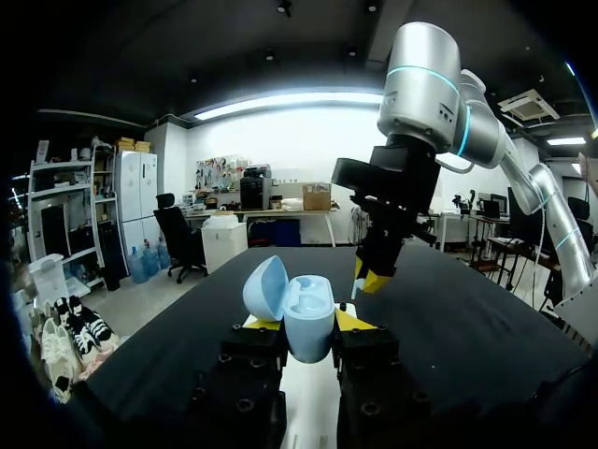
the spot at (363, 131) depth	2.78 m
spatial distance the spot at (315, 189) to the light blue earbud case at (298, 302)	2.39 m
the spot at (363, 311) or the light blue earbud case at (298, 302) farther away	The spot at (363, 311)
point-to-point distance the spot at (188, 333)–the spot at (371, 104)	3.61 m
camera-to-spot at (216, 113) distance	2.56 m
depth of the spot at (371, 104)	2.69 m
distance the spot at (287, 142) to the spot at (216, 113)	1.37 m
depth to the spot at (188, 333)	0.22 m
